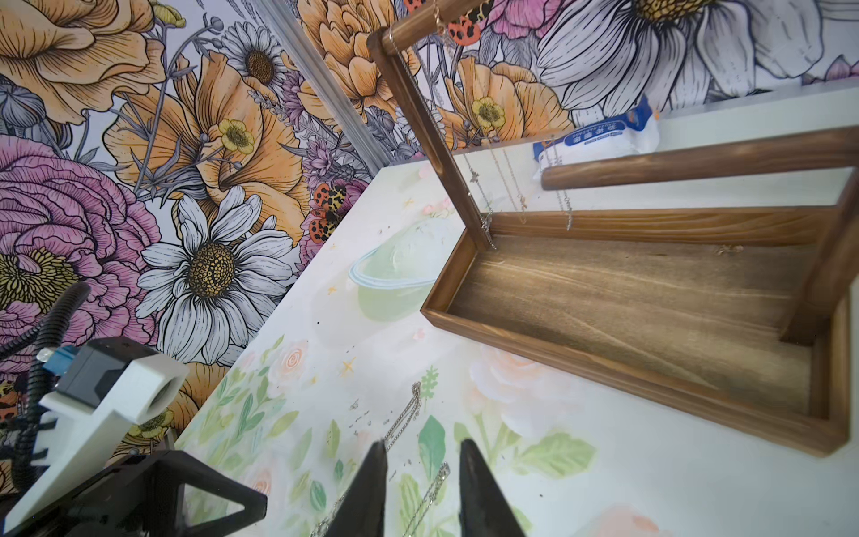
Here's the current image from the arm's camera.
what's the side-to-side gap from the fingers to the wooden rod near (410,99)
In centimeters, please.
1.4 left
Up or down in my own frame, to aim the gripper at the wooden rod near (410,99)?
up
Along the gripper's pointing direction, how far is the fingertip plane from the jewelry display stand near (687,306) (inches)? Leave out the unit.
5.9
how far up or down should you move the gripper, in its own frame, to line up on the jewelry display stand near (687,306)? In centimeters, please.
4.0 down
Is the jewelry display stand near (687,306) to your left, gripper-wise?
No
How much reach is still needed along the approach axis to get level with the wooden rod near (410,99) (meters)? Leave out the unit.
0.260
